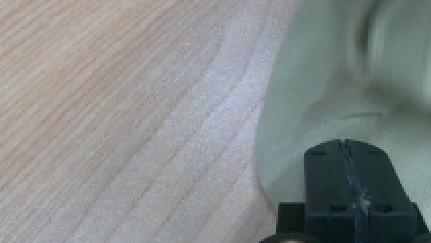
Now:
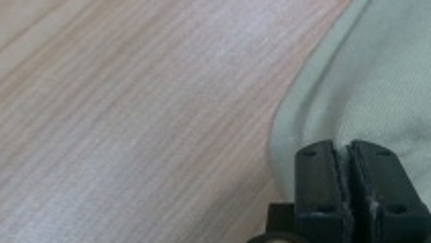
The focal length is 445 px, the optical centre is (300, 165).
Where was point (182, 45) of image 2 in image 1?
[24, 45]
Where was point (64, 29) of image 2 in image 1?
out of view
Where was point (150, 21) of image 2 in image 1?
out of view
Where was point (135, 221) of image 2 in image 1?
out of view
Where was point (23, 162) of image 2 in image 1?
out of view
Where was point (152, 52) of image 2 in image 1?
out of view
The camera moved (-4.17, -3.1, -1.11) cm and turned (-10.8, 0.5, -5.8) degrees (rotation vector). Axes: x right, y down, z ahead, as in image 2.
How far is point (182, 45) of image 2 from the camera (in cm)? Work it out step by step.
In image 1: (24, 45)
Lens distortion: small
With the camera's turn undone = (24, 45) rotated by (10.8, -0.5, 5.8) degrees = (15, -83)
Disparity in x = 15 − 182 = -167 px
Pixels from centre = 15 − 300 = -285 px
Depth = (focal length × move right − pixels from centre × move ahead) ÷ disparity = (445 × (-4.17) − (-285) × (-1.11)) ÷ (-167) = (-1855.65 − 316.35) ÷ (-167) = -2172 ÷ (-167) = 13.0 cm
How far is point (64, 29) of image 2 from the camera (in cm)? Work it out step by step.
In image 1: out of view, so can't triangulate
Estimated depth ≈ 12.6 cm
